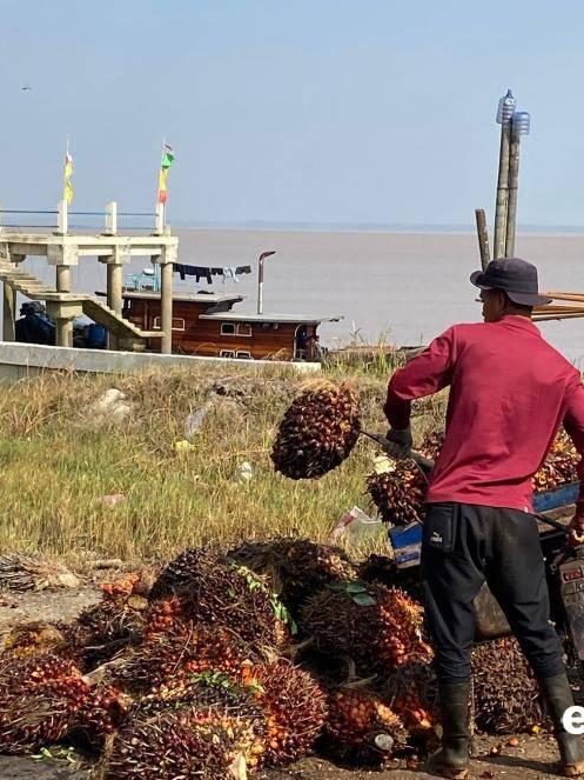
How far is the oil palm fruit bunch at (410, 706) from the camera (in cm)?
609.0
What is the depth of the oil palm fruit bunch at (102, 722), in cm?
603.1
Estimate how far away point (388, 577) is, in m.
6.85
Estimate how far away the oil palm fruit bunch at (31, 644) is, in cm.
684.0
